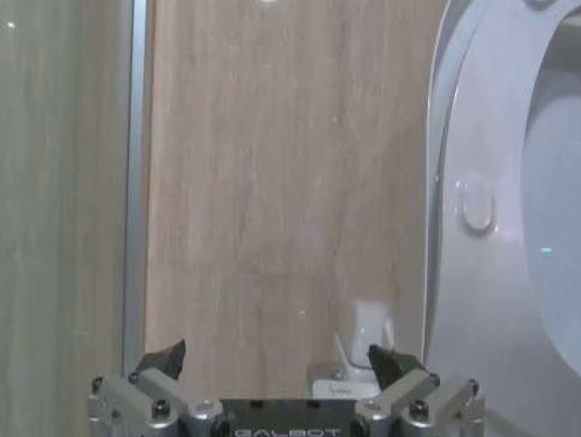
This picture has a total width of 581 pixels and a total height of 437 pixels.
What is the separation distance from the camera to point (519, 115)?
42.4cm

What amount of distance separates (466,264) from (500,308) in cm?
4.5

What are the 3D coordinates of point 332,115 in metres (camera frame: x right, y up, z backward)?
(0.075, 0.141, -0.721)

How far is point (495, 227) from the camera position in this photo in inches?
15.38

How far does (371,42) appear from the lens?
730 millimetres

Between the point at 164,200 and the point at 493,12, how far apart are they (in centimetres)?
53.8

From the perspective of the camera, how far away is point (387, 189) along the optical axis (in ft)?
2.402

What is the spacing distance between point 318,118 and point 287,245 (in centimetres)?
18.5

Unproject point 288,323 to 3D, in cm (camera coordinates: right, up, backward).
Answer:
(-0.6, -14.4, -69.5)

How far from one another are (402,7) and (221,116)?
1.213ft

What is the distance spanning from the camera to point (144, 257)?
0.676m

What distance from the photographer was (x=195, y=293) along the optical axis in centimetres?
68.4

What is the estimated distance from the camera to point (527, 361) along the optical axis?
37.7 cm

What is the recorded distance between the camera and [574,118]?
0.496 meters

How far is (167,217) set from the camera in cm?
68.7

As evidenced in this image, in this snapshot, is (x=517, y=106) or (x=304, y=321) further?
(x=304, y=321)

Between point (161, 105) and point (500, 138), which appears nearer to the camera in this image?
point (500, 138)

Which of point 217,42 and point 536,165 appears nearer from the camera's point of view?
point 536,165

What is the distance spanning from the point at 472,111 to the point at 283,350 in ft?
1.415

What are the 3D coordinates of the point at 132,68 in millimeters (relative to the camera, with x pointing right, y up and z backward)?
(-278, 196, -655)

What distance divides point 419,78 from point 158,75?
1.586ft
